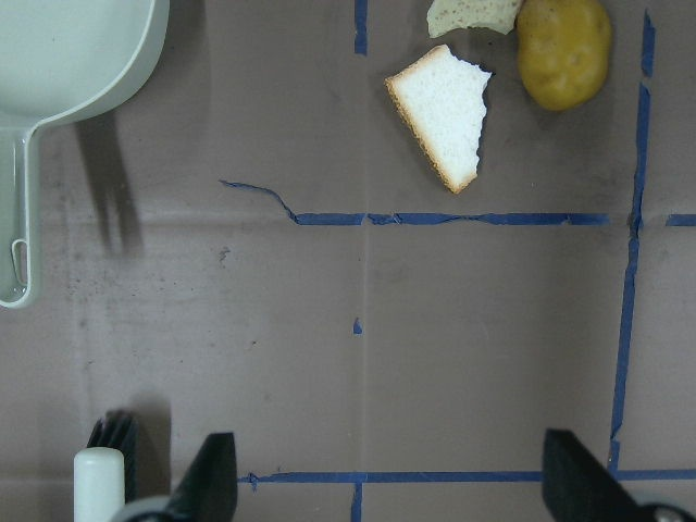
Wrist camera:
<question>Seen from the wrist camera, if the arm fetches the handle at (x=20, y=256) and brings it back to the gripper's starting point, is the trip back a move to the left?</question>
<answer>no</answer>
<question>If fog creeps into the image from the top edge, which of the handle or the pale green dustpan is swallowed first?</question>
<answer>the pale green dustpan</answer>
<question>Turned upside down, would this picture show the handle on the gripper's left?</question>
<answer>no</answer>
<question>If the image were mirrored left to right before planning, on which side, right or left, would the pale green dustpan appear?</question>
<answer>right</answer>
